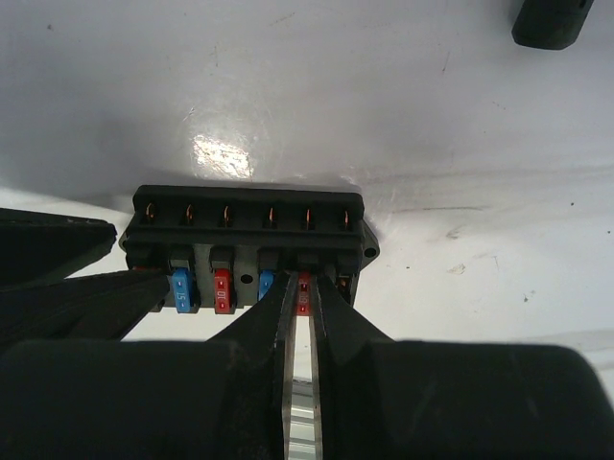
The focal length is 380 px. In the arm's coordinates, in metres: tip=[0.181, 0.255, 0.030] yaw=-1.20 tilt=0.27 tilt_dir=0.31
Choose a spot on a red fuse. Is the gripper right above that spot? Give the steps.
Red fuse: pixel (223, 287)
Going straight down, the gripper lands at: (295, 278)
Offset right in the image ≈ -0.028 m
Offset up in the image ≈ -0.001 m
Image right, in the arm's axes = (cos(yaw), sin(yaw)) = (cos(-1.20), sin(-1.20)) = (0.362, -0.932)
Image up, in the arm's axes = (-sin(yaw), cos(yaw)) = (0.932, 0.362)
Move = offset right × image right + offset up × image up = -0.028 × (0.362, -0.932) + (-0.001) × (0.932, 0.362) = (-0.011, 0.026) m
New position = tip + move = (0.181, 0.255) + (-0.011, 0.026) = (0.170, 0.281) m
Length of the move = √((-0.011)² + 0.026²) = 0.028 m
Lined up (within 0.02 m)? 0.028 ≥ 0.02, so no
